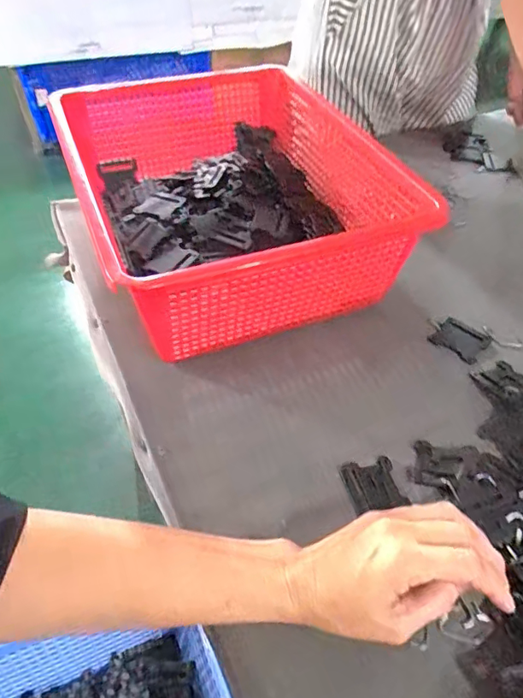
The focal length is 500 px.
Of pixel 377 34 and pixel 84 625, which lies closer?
pixel 84 625

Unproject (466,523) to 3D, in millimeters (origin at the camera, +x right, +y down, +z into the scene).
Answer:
(129, 110, 313)

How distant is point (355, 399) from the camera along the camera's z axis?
18.15 inches

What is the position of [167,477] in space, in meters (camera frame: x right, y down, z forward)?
(-0.076, 0.104, 0.401)

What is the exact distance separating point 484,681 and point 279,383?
266mm

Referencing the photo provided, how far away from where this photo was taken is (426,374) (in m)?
0.480

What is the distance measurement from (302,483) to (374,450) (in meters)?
0.069

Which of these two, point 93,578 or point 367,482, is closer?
point 93,578

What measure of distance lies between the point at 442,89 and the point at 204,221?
515 mm

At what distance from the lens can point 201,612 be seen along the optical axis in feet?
1.002

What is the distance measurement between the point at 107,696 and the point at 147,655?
0.131 ft

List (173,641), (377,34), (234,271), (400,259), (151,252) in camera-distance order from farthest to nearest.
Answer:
1. (377,34)
2. (151,252)
3. (400,259)
4. (173,641)
5. (234,271)

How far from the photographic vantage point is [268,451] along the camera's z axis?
16.98 inches

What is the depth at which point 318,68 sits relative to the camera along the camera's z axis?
77.0cm

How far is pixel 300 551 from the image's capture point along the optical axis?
1.093 feet

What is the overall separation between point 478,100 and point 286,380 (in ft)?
2.371

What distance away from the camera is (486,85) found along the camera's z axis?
865 mm

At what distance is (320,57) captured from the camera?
75.2 centimetres

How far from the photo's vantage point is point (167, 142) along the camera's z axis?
722 mm

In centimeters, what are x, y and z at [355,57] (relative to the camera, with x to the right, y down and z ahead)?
(14.0, -43.2, 73.8)

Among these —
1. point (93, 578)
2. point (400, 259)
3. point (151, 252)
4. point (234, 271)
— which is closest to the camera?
point (93, 578)

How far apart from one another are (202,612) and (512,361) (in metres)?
0.380

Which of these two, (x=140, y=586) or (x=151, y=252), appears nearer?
(x=140, y=586)
